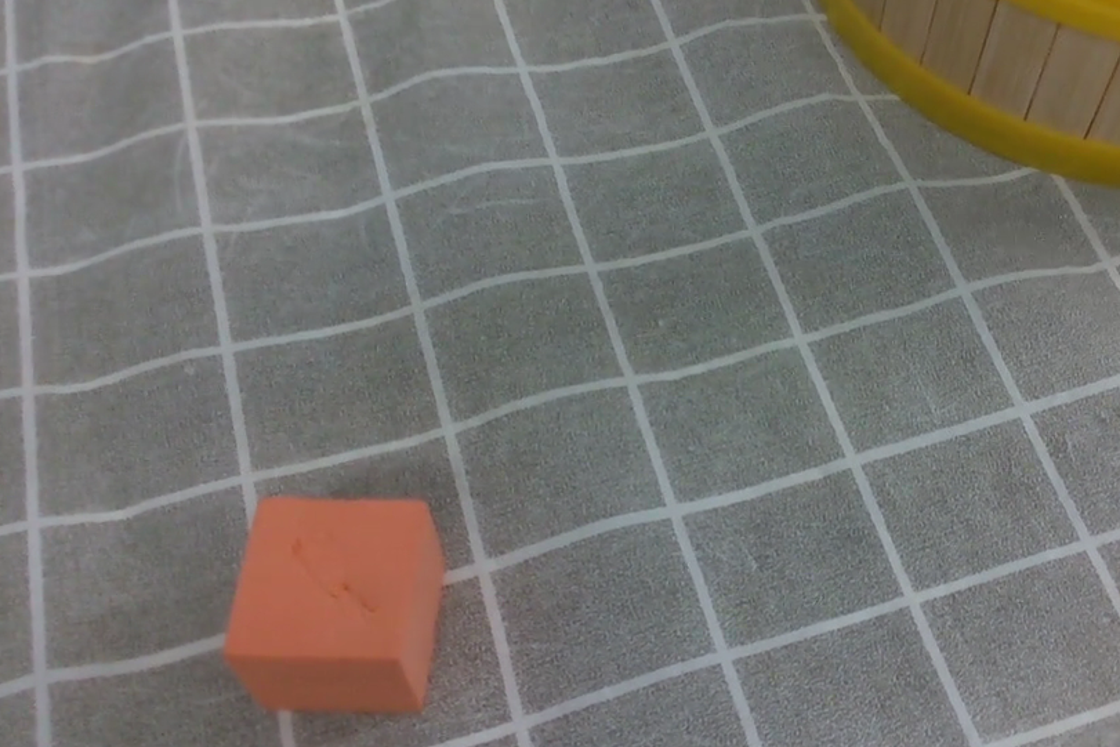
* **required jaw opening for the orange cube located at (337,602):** 4.3 centimeters
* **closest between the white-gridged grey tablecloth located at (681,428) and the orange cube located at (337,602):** the orange cube
